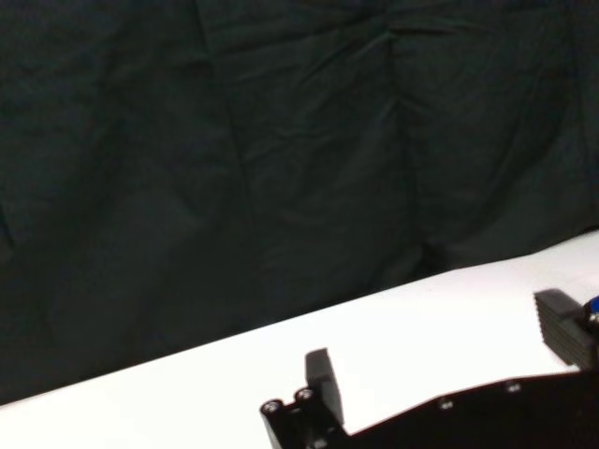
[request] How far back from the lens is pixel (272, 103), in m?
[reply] 0.503
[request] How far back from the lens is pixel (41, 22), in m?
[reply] 0.441
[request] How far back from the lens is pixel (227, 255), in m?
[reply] 0.536
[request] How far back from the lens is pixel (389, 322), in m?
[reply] 0.512
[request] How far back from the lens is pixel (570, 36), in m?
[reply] 0.546
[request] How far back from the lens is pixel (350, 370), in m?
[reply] 0.441
